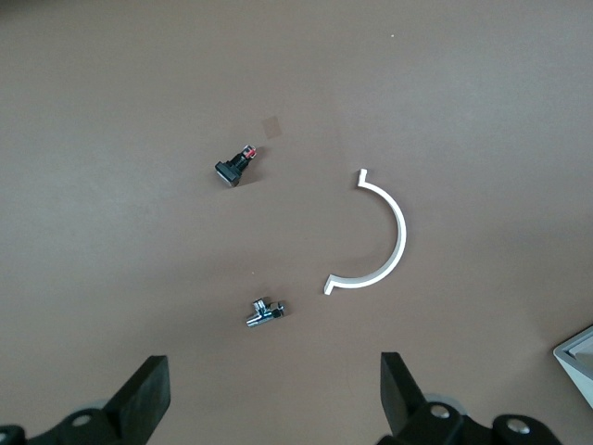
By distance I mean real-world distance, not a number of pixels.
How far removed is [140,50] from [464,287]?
0.599 metres

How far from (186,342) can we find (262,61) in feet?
1.469

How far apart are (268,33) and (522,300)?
1.785 feet

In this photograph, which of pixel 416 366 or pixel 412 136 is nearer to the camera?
pixel 412 136

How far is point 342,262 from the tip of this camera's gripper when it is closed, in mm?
388

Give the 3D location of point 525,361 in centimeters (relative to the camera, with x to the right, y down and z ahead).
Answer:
(34.8, 20.7, 54.7)

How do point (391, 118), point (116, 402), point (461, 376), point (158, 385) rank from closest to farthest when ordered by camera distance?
point (116, 402), point (158, 385), point (391, 118), point (461, 376)

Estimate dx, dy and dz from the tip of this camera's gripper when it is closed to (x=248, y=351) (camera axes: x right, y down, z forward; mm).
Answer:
(-70, 138, 407)

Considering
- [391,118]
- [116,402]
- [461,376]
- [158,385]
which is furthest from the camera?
[461,376]

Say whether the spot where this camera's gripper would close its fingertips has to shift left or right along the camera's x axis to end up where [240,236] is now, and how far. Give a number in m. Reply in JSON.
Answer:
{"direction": "left", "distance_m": 0.080}

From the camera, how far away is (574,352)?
52.2 centimetres

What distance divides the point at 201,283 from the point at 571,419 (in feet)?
2.007

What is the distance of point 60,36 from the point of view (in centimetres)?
53.0

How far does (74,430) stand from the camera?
9.9cm

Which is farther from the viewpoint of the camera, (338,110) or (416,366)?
(416,366)

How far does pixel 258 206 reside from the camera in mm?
543

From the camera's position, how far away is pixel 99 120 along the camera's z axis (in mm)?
541

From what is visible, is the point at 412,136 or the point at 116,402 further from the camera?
the point at 412,136

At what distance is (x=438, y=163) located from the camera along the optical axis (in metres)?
0.520

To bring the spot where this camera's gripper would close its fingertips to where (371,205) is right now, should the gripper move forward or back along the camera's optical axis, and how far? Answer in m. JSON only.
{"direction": "forward", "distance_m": 0.368}

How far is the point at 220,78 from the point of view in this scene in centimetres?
52.3

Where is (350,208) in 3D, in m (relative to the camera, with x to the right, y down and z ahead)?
(0.076, -0.027, 0.535)

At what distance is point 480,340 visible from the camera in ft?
1.796

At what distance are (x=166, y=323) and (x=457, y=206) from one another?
48.5 cm

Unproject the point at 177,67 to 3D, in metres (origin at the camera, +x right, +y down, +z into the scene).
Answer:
(-0.179, -0.234, 0.525)

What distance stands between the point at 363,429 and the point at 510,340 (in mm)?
270

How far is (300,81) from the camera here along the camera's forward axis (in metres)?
0.517
